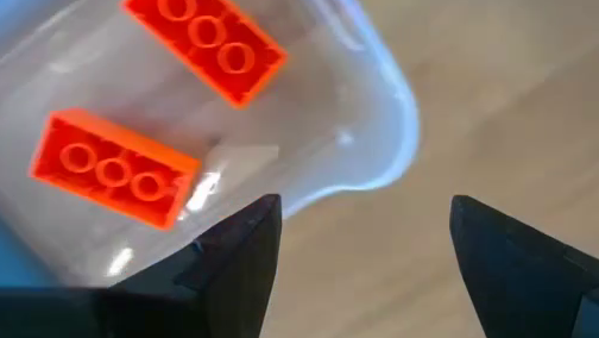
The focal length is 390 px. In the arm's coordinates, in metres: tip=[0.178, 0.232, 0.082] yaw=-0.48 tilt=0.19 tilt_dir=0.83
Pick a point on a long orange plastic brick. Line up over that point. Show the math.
Long orange plastic brick: pixel (106, 163)
Where the gripper would land: (349, 156)
Error right in the picture ≈ -0.111 m
Error up in the picture ≈ 0.003 m
Picture right, in the arm's axes = (cos(yaw), sin(yaw)) = (cos(-0.48), sin(-0.48)) = (0.887, -0.462)
Picture up, in the arm's axes = (-sin(yaw), cos(yaw)) = (0.462, 0.887)
Move = error right × picture right + error up × picture up = -0.111 × (0.887, -0.462) + 0.003 × (0.462, 0.887) = (-0.097, 0.054) m
New position = tip + move = (0.178, 0.232) + (-0.097, 0.054) = (0.081, 0.286) m
Length of the move = √((-0.097)² + 0.054²) = 0.111 m
Lined up before the move (within 0.02 m)? 0.111 ≥ 0.02, so no
